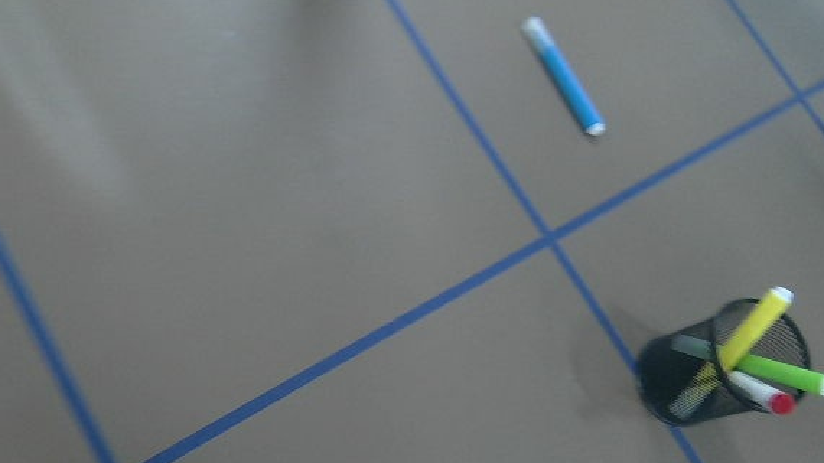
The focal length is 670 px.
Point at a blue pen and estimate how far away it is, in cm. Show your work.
Location: (534, 29)
Endpoints: (528, 20), (598, 133)
Size in the image = √((598 - 528)² + (133 - 20)²) = 133 px
Real size ≈ 13.4 cm
Distance = focal length × real size / size in the image = 670 × 13.4 / 133 = 67.5 cm
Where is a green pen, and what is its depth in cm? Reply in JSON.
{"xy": [817, 382], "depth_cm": 48.8}
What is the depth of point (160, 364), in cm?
48.0
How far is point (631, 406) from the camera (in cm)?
57.1
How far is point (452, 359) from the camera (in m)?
0.540
